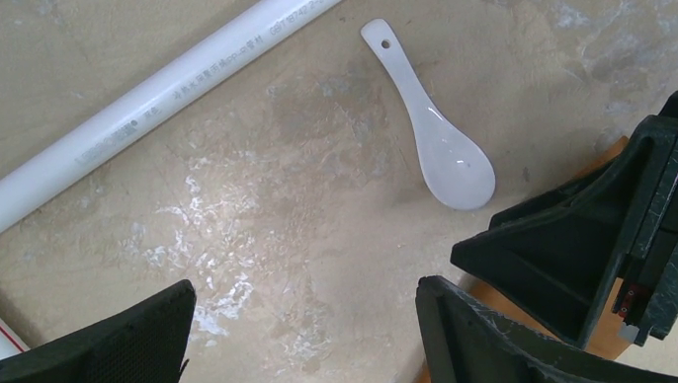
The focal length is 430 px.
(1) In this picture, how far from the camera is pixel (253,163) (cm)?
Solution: Around 29 centimeters.
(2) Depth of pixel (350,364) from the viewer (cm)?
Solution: Around 31 centimeters.
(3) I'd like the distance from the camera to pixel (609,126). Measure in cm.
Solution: Around 30 centimeters.
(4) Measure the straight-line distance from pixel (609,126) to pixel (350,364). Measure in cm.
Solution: Around 25 centimeters.
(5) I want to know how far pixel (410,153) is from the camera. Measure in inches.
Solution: Around 12 inches.
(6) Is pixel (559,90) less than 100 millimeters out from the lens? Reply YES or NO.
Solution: NO.
